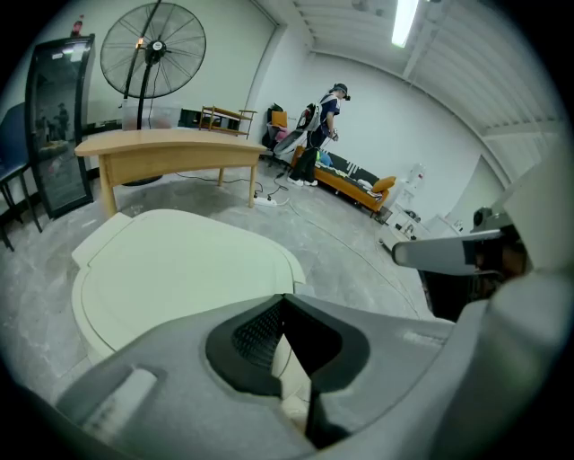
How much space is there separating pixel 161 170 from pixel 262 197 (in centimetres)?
91.3

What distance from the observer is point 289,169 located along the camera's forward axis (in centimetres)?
252.8

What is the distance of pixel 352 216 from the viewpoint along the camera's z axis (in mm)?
1767

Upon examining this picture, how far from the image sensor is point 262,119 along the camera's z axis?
6.740 ft

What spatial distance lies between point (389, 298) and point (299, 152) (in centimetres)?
231.5

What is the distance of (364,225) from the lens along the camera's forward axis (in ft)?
5.501

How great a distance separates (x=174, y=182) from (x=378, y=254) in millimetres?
1991

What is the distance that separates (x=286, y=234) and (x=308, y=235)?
0.623 feet

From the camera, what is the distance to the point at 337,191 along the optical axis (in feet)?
7.889

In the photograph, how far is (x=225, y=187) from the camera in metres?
1.168

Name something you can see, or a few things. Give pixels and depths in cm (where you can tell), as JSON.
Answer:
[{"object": "person", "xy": [325, 118], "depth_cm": 133.0}, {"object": "standing fan", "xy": [153, 49]}, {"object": "lid", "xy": [180, 270]}, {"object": "orange sofa", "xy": [359, 184], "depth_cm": 195.3}]

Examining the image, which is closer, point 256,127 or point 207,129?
point 207,129

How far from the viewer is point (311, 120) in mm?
1330

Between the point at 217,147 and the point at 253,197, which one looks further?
the point at 253,197

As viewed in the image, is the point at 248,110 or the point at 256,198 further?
the point at 248,110

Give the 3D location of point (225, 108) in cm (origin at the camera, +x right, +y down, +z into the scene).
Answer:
(-84.9, -180.5, 154.0)

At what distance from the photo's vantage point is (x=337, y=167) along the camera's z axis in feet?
8.087

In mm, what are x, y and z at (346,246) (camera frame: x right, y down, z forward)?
(537, 147, 1072)
